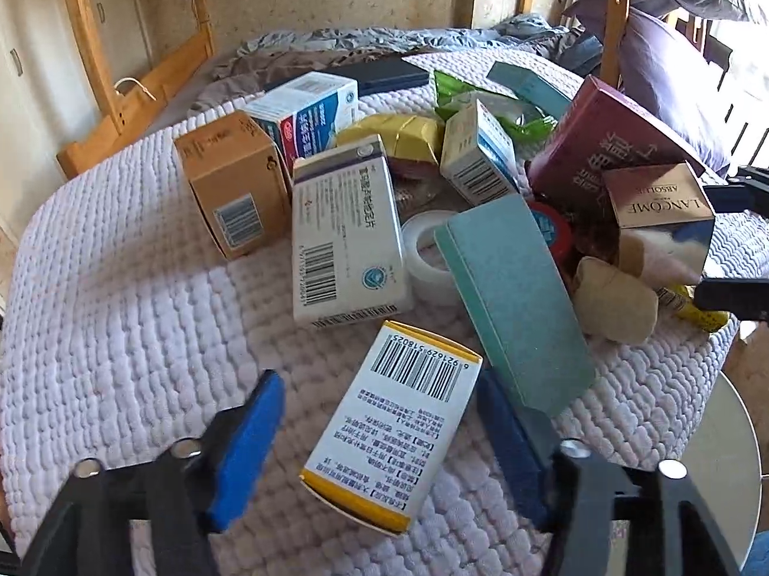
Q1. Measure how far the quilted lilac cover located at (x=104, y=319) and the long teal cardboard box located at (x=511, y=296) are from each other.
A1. Around 8.8 in.

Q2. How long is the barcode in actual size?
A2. Around 1.0 in.

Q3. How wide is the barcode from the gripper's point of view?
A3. Around 0.5 in.

